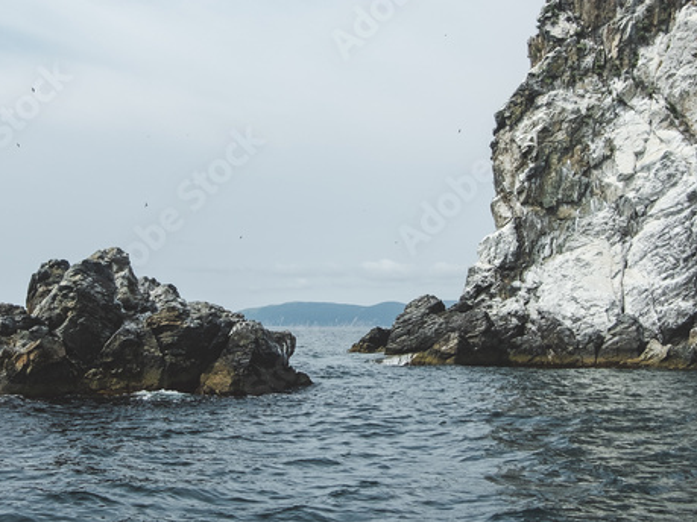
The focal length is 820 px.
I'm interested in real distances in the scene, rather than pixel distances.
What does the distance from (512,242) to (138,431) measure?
38.1m

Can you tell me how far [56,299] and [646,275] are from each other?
3464 centimetres

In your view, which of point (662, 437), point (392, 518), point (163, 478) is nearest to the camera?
point (392, 518)

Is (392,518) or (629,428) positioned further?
(629,428)

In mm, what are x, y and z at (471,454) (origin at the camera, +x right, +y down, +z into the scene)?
(2904, 4578, 19858)

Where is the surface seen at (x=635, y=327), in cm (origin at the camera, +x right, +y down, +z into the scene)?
(1737, 394, 5062)

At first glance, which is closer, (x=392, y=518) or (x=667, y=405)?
(x=392, y=518)

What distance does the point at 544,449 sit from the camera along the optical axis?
1995cm

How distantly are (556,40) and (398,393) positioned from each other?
3392 cm

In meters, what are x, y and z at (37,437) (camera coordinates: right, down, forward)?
(-8.80, 4.97, 23.02)

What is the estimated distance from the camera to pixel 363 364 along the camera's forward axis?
186ft

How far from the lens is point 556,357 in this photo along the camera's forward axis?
5241 centimetres

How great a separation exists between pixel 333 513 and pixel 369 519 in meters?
0.80

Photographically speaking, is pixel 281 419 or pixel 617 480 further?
pixel 281 419

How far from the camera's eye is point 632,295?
51.2 metres

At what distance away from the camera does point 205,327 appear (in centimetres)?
3749

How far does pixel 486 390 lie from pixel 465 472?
18.5 m

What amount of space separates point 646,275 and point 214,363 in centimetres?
2791

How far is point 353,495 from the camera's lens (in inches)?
638

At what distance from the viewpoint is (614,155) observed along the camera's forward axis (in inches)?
2155

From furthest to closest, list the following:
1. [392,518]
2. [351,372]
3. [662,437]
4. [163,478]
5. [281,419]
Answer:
[351,372], [281,419], [662,437], [163,478], [392,518]

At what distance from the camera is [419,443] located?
870 inches

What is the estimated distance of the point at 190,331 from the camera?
3675 cm
